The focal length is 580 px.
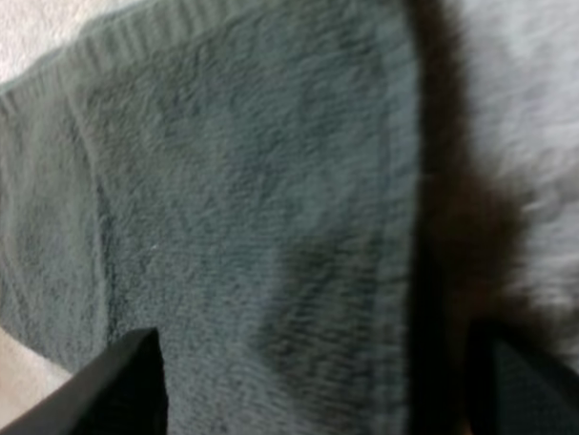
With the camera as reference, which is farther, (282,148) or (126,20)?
(126,20)

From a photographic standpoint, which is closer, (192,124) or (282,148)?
(282,148)

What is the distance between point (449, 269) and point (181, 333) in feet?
0.380

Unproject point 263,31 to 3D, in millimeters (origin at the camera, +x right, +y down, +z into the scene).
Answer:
(-6, -47, 148)

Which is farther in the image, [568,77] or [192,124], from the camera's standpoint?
[192,124]

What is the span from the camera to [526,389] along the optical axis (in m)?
0.091

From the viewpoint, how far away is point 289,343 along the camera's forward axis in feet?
0.516

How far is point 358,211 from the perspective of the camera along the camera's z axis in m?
0.135

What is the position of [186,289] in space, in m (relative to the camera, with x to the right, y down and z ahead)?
(-0.036, 0.025, 0.203)

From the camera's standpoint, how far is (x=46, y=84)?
0.865 ft

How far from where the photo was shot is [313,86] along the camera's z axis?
0.456 feet

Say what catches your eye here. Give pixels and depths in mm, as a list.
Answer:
- towel (249,231): 168 mm

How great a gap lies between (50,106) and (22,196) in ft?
0.267

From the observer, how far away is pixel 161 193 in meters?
0.204

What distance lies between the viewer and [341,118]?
135 millimetres

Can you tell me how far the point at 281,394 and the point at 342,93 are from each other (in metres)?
0.086

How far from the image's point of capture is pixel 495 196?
0.112 meters
